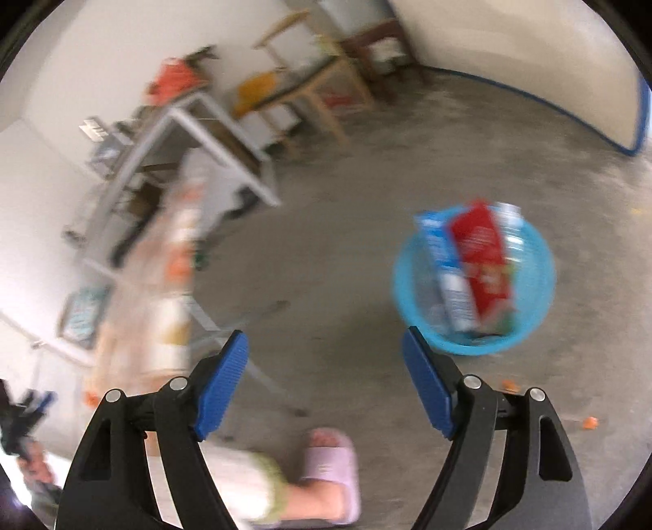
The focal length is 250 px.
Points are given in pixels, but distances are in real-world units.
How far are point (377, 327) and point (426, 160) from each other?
0.605 m

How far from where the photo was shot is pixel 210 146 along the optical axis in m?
0.877

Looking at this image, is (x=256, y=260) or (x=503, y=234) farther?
(x=256, y=260)

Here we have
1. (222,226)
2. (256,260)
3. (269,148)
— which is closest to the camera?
(256,260)

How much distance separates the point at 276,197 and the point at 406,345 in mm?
1235

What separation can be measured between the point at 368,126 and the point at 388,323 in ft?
3.270

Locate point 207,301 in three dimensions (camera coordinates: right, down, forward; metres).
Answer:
(-0.567, 0.156, 1.138)

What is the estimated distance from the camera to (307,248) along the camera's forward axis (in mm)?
898

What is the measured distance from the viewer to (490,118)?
27.06 inches

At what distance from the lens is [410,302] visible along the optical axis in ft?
1.243

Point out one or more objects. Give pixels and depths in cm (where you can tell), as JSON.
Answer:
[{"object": "round blue plastic mesh basket", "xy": [475, 281]}, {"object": "pink slipper", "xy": [328, 469]}, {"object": "blue-and-white toothpaste box", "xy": [444, 277], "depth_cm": 34.5}, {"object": "clear plastic bottle", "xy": [512, 232]}]

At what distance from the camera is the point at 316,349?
0.666 meters

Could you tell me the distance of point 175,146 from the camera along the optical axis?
166.9cm

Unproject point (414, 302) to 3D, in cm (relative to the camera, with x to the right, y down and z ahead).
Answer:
(14.9, 5.3, 38.9)

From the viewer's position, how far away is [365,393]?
1.729ft

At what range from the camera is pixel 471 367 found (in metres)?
0.424

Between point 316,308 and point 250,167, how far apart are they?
1.275 meters

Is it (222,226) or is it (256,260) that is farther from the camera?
(222,226)
